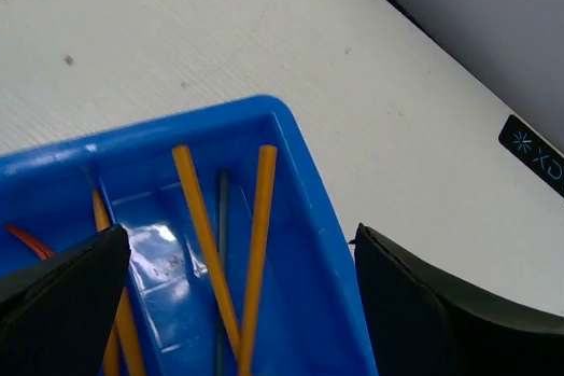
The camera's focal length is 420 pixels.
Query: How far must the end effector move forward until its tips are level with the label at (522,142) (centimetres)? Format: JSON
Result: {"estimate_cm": 17.3}
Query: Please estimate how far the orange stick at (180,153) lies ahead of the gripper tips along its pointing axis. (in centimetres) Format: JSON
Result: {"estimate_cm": 5.3}
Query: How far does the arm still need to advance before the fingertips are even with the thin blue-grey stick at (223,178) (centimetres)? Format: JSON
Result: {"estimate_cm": 9.0}
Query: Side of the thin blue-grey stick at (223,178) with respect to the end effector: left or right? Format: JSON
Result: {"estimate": "left"}
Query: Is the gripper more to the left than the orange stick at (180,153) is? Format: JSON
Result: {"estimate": false}
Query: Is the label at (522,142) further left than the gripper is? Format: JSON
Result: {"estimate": false}
